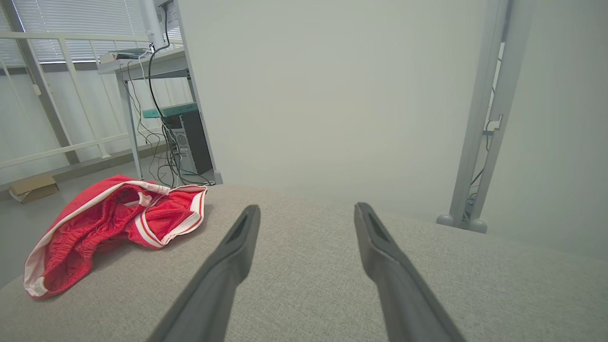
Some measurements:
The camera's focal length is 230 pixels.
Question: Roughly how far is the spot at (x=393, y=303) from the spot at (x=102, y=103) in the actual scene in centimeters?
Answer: 248.2 centimetres.

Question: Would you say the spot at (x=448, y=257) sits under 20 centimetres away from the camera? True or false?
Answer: False.

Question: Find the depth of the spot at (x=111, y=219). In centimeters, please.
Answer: 34.9 centimetres.

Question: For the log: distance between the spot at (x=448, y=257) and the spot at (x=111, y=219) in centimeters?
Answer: 47.3 centimetres.

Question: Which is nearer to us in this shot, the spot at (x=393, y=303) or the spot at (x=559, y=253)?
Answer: The spot at (x=393, y=303).

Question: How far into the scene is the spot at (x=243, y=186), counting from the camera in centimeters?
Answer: 56.6 centimetres.

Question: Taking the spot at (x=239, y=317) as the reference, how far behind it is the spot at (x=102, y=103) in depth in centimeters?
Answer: 158.1 centimetres.

